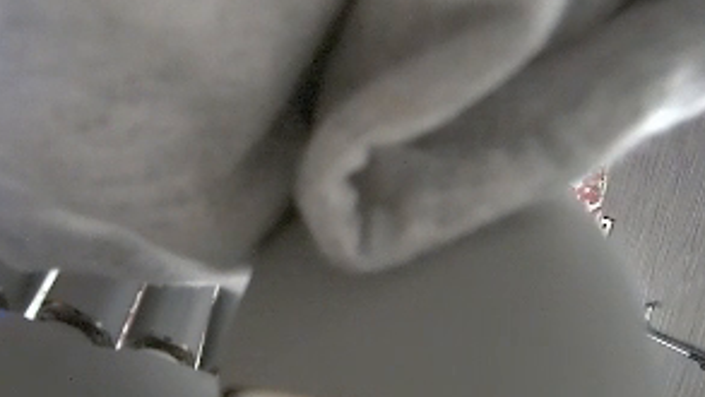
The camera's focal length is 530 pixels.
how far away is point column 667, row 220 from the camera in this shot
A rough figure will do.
204 centimetres
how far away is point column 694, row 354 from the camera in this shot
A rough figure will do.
198 centimetres
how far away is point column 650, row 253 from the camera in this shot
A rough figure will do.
207 centimetres
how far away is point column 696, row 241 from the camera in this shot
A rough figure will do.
199 centimetres
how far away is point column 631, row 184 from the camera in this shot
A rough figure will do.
212 centimetres
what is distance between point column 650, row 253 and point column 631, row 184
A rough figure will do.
23 centimetres
